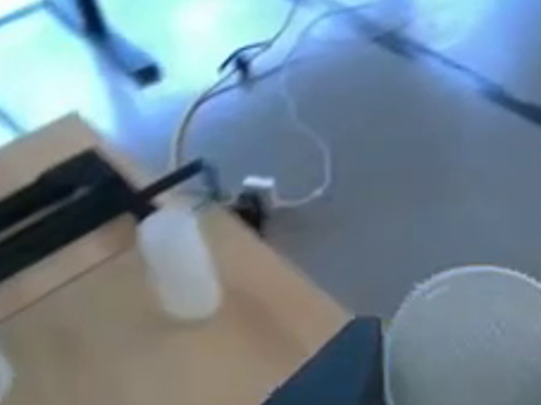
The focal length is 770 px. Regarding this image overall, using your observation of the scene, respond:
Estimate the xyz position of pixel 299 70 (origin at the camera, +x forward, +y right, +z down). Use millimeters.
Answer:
(2471, 100, -418)

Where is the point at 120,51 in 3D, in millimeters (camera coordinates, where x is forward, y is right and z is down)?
(2678, -478, -499)

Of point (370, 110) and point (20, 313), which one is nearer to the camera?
point (20, 313)

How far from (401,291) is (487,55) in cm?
101.3

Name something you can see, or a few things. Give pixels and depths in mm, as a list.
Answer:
- white cap [482,370]: 91 mm

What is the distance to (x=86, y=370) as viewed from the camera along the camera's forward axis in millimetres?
434

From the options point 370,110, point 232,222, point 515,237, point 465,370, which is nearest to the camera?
point 465,370

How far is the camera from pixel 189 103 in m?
2.419

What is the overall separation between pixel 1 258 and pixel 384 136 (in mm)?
1549

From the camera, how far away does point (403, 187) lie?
1987 millimetres

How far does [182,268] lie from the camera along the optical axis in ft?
1.378

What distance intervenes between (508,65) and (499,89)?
0.141 metres

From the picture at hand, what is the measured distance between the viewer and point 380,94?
2307 millimetres

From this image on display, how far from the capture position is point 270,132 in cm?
225.5

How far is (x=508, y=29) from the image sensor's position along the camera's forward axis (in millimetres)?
2472

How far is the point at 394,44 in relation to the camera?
98.83 inches

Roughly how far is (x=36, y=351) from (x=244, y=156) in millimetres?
1752

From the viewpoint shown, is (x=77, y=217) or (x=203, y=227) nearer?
(x=203, y=227)
